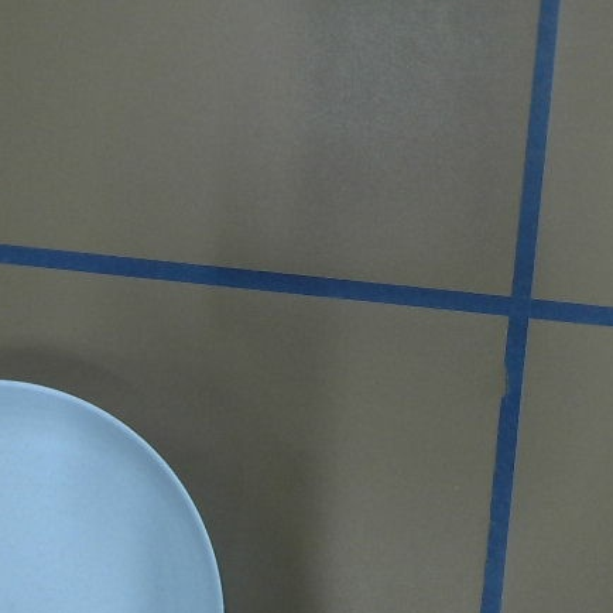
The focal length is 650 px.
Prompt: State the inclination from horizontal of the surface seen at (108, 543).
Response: Approx. 3 degrees

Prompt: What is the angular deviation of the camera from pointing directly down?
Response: Approx. 6 degrees

